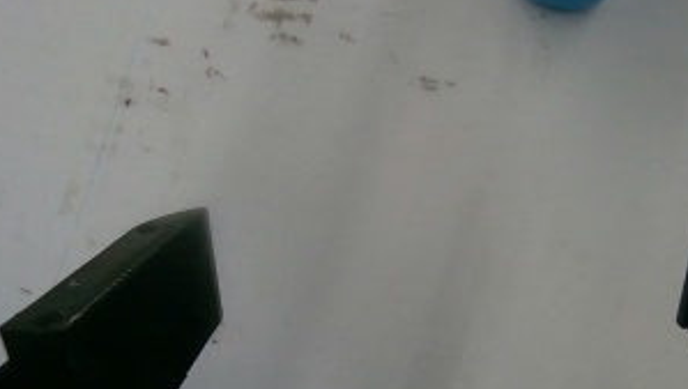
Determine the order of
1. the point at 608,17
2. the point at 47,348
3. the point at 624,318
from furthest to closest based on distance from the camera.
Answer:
the point at 608,17 → the point at 624,318 → the point at 47,348

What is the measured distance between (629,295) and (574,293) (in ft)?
0.077

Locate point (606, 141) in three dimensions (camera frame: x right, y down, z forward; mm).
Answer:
(115, -23, 209)

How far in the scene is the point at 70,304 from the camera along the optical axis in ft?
0.226

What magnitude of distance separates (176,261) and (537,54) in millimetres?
191

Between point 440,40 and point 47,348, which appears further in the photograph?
point 440,40

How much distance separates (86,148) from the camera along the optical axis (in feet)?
0.786

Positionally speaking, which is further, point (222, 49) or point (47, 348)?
point (222, 49)

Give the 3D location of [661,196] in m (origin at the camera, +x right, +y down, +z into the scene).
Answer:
(0.137, 0.001, 0.201)

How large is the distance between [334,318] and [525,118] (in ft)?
0.396

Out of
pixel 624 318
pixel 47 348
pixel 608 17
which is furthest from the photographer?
pixel 608 17

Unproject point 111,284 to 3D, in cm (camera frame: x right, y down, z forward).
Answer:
(-3.2, 1.3, 7.3)

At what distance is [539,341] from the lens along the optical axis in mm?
199

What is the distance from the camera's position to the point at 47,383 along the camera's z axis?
65 millimetres

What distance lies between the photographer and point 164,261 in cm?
8.3

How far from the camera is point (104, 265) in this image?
0.079 meters

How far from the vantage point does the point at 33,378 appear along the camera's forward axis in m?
0.065

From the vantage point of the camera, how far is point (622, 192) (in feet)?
0.669

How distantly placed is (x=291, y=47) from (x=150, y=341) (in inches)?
7.07

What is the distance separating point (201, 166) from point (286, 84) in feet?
0.174

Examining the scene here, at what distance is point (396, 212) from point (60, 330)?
16.3 centimetres

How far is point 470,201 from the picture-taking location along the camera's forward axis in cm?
21.2

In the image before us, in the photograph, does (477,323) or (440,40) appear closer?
(477,323)
